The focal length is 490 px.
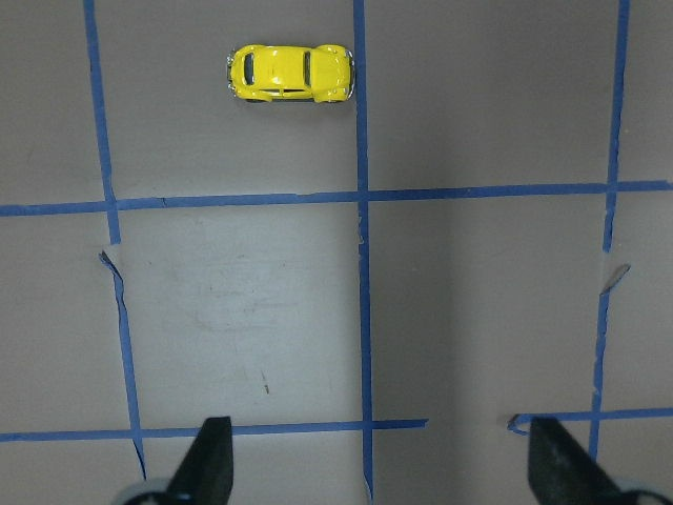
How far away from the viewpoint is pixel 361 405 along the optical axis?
51.0 cm

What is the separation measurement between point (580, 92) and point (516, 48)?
0.074 metres

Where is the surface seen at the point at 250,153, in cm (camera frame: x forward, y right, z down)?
(46.3, -8.4, -9.6)

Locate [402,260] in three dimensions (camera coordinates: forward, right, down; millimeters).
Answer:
(484, 62, 6)

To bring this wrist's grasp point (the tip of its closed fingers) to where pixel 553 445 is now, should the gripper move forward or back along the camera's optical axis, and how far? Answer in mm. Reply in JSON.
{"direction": "back", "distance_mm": 31}

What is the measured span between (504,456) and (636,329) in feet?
0.626

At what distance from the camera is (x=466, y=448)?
52.1 centimetres

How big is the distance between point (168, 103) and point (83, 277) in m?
0.190

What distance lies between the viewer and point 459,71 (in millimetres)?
453

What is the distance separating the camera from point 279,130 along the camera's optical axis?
0.460m

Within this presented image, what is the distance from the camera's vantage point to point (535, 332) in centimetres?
49.9

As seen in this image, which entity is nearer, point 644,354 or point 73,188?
point 73,188

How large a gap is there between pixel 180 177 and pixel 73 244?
0.412 ft

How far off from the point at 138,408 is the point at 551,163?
0.483 meters

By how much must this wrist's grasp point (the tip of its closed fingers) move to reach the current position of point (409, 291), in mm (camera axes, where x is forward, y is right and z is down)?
(329, 58, -20)

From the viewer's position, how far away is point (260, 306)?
49.0cm

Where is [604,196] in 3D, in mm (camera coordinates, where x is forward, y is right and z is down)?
(475, 258, -57)

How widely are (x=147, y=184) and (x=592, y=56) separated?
435mm

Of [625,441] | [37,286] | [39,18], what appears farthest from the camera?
[625,441]

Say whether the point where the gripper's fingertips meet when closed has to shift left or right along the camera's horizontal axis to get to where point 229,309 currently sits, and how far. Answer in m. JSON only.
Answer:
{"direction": "left", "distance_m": 0.123}

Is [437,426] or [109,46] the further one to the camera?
[437,426]

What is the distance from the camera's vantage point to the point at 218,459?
0.428ft

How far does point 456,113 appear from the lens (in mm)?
459

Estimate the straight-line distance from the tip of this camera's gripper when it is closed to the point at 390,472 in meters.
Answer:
0.408

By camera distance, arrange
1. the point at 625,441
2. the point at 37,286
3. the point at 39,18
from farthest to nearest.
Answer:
1. the point at 625,441
2. the point at 37,286
3. the point at 39,18

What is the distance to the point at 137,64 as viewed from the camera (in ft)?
1.466
